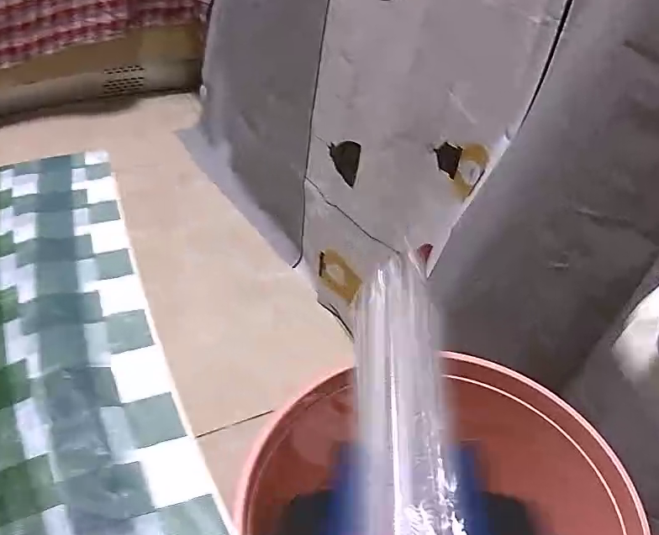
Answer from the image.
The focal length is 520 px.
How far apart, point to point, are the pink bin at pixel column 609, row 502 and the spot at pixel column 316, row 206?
52.1 cm.
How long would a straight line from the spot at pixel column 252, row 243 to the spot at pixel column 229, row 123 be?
27.7 cm.
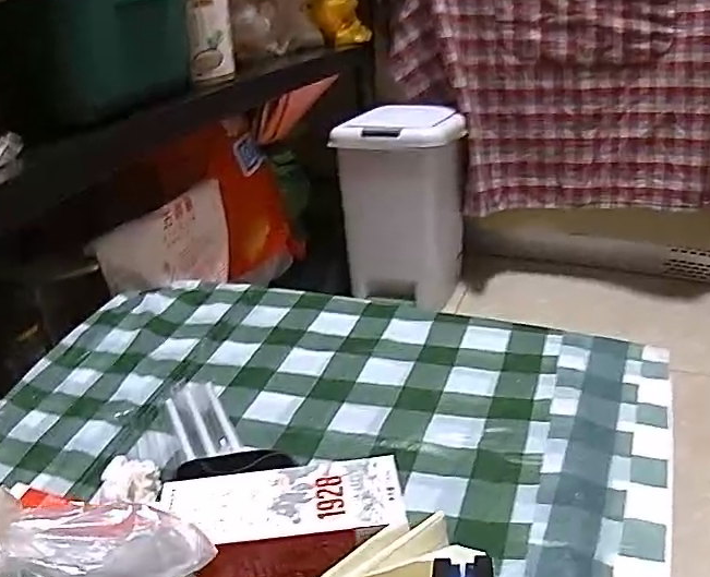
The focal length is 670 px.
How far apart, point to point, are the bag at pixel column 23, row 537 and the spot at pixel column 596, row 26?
114.1 cm.
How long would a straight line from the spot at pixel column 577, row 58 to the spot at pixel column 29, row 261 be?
91.7 cm.
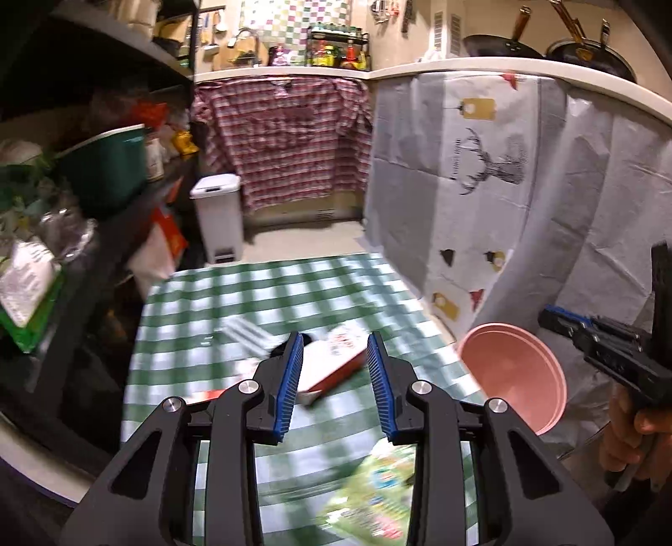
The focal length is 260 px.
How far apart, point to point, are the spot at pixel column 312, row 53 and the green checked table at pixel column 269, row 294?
157.5 cm.
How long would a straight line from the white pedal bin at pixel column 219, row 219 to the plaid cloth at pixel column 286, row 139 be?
46.7 cm.
